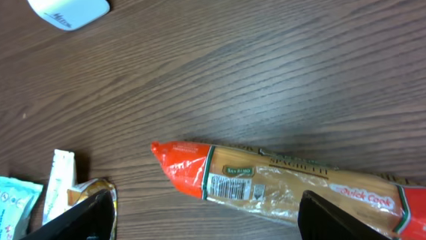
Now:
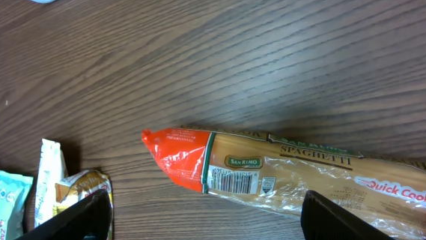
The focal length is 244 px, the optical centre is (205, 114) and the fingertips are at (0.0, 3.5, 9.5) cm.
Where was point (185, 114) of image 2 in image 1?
[188, 130]
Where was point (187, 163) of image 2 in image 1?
[190, 171]
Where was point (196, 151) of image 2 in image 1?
[198, 161]
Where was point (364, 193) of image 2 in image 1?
[338, 198]
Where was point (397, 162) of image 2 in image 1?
[365, 173]
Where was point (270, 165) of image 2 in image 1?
[261, 174]
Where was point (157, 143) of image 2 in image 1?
[164, 153]
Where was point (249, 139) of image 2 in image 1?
[244, 152]
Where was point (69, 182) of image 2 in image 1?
[80, 188]
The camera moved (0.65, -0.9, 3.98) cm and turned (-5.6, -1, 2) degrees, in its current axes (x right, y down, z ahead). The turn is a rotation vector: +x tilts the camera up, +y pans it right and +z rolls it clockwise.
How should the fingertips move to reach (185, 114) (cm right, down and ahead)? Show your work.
Match in image 1: (188, 130)
Lens distortion: small
With the camera's turn undone = (188, 130) rotated by (5.6, 1, -2) degrees = (192, 107)
Shift in x = 192 - 185 = 7 px, too small to triangulate
Depth by eye ≈ 27.7 cm
Right of the camera = (x - centre x) × depth / focal length = (185 - 205) × 27.7 / 244 = -2.3 cm
Down from the camera = (y - centre y) × depth / focal length = (114 - 114) × 27.7 / 244 = 0.0 cm
From the fingertips = (right, down, depth) - fingertips = (-2.3, 0.0, 27.7) - (0.0, 3.5, 9.5) = (-2.3, -3.5, 18.2) cm
Between the fingers? no
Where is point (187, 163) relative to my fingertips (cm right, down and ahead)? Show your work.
Match in image 1: (190, 171)
Lens distortion: small
With the camera's turn undone = (190, 171) rotated by (5.6, 1, -2) degrees = (196, 147)
Shift in y = 147 - 163 = -16 px
Pixels from centre = 147 - 114 = 33 px
Depth = (focal length × move down - pixels from centre × move ahead) / shift = (244 × (-0.9) - 33 × 3.98) / (-16) = (-219.6 - 131.34) / (-16) = -350.94 / (-16) = 21.9 cm
Right of the camera = (x - centre x) × depth / focal length = (187 - 205) × 21.9 / 244 = -1.6 cm
Down from the camera = (y - centre y) × depth / focal length = (163 - 114) × 21.9 / 244 = 4.4 cm
From the fingertips = (right, down, depth) - fingertips = (-1.6, 4.4, 21.9) - (0.0, 3.5, 9.5) = (-1.6, 0.9, 12.4) cm
Between the fingers? no
